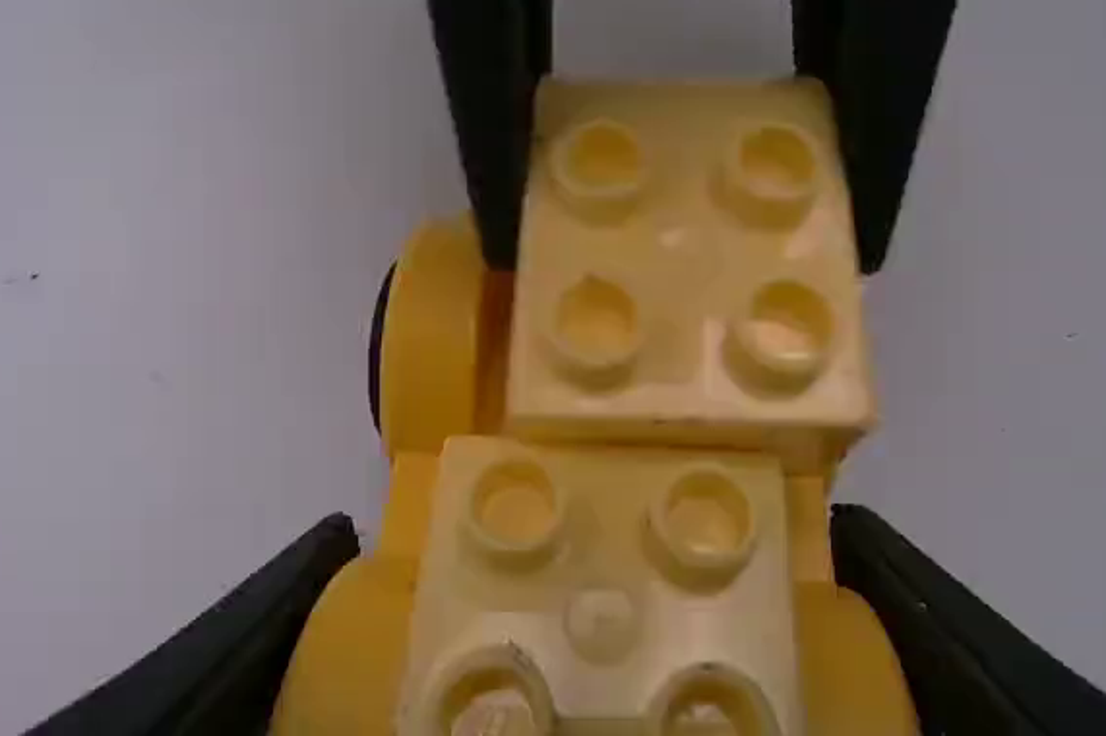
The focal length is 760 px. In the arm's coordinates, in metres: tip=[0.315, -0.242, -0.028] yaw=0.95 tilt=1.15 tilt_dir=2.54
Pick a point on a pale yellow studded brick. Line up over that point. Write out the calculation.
Pale yellow studded brick: pixel (607, 552)
Where the gripper would land: (595, 552)
Error right in the image ≈ 0.003 m
Error up in the image ≈ -0.010 m
Image right, in the arm's axes = (cos(yaw), sin(yaw)) = (cos(0.95), sin(0.95)) = (0.582, 0.813)
Image up, in the arm's axes = (-sin(yaw), cos(yaw)) = (-0.813, 0.582)
Move = error right × image right + error up × image up = 0.003 × (0.582, 0.813) + (-0.010) × (-0.813, 0.582) = (0.010, -0.003) m
New position = tip + move = (0.315, -0.242) + (0.010, -0.003) = (0.325, -0.245) m
Length of the move = √(0.010² + (-0.003)²) = 0.010 m
Lined up to begin with (within 0.02 m)? 0.010 < 0.02, so yes
